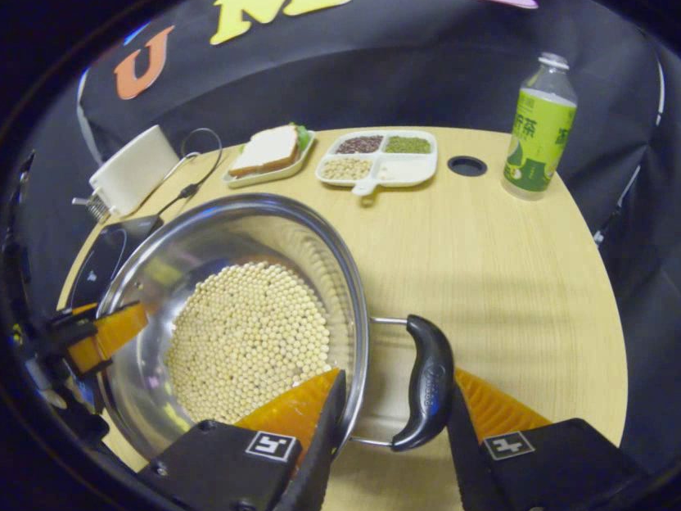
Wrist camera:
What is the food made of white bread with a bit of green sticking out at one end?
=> a sandwich
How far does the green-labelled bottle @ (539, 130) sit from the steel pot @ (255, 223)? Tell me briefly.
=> About 0.288 meters apart.
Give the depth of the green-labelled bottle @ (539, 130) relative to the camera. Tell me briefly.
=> About 0.177 meters from the camera.
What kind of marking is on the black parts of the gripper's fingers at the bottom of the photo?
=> black-and-white square markers
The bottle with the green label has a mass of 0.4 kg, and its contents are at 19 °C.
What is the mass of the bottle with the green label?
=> 0.4 kg
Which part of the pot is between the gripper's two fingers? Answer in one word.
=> handle
